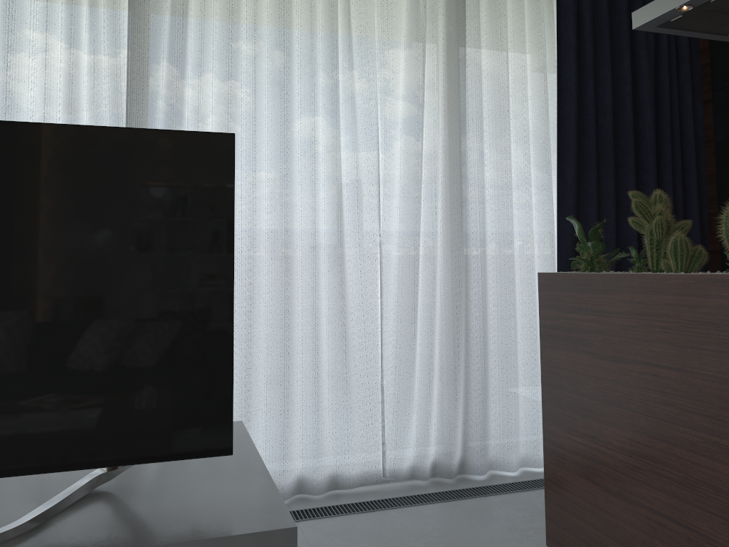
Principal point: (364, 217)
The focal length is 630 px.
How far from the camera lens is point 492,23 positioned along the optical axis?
3.17 m

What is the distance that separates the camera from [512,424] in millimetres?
2999

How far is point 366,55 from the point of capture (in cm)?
294

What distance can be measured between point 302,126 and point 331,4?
0.57 m

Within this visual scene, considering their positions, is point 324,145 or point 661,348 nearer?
point 661,348

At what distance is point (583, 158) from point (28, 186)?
2.68 metres

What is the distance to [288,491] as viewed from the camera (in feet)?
8.75

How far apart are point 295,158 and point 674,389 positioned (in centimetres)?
178

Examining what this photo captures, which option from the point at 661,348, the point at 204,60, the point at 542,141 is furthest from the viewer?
the point at 542,141

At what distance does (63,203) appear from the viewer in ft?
4.24

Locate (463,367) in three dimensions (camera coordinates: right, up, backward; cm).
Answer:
(47, -71, -299)

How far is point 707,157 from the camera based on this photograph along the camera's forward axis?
3.46 metres

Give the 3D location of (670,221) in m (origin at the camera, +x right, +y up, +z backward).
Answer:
(0.90, -0.01, -1.85)

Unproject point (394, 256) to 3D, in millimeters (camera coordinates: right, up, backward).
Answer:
(139, -182, -2952)

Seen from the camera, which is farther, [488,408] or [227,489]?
[488,408]

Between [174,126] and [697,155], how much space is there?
276cm

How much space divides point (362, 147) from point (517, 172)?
2.74 feet

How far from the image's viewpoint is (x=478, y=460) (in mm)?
2942

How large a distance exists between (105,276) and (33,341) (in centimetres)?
18

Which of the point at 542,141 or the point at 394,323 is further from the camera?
the point at 542,141

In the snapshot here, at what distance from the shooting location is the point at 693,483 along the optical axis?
1.62 metres

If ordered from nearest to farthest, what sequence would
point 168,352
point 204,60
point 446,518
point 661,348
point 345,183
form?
point 168,352
point 661,348
point 446,518
point 204,60
point 345,183

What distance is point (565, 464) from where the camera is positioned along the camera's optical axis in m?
2.13
